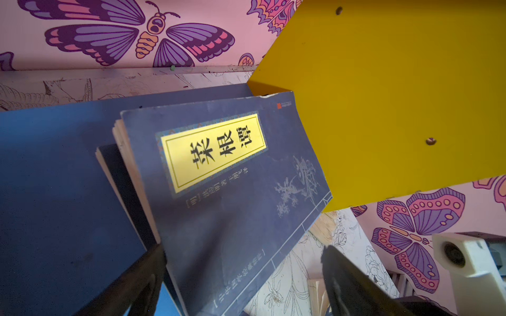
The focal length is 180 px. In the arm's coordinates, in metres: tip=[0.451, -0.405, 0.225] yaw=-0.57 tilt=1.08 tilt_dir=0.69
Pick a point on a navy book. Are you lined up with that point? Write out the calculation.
Navy book: at (227, 176)
Spot straight below the gripper: (224, 258)
Offset right in the image ~ -0.003 m
Offset up in the image ~ 0.048 m
Image right, in the arm's axes = (cos(yaw), sin(yaw)) = (cos(-0.57), sin(-0.57)) = (0.842, -0.540)
Image up, in the arm's axes = (-sin(yaw), cos(yaw)) = (0.540, 0.842)
Move = offset right * image right + offset up * image up = -0.003 * (0.842, -0.540) + 0.048 * (0.540, 0.842) = (0.023, 0.042) m
Target = tip + move = (0.451, -0.405) + (0.023, 0.042) = (0.474, -0.363) m
Length of the move = sqrt(0.023**2 + 0.042**2) = 0.048 m
Lined up (within 0.02 m)? 0.048 >= 0.02, so no
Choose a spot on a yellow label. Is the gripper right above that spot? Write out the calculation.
Yellow label: at (201, 150)
Spot straight below the gripper: (224, 258)
Offset right in the image ~ -0.026 m
Offset up in the image ~ 0.057 m
Image right, in the arm's axes = (cos(yaw), sin(yaw)) = (cos(-0.57), sin(-0.57)) = (0.842, -0.540)
Image up, in the arm's axes = (-sin(yaw), cos(yaw)) = (0.540, 0.842)
Move = offset right * image right + offset up * image up = -0.026 * (0.842, -0.540) + 0.057 * (0.540, 0.842) = (0.009, 0.062) m
Target = tip + move = (0.451, -0.405) + (0.009, 0.062) = (0.460, -0.343) m
Length of the move = sqrt(0.009**2 + 0.062**2) = 0.063 m
Lined up (within 0.02 m)? 0.063 >= 0.02, so no
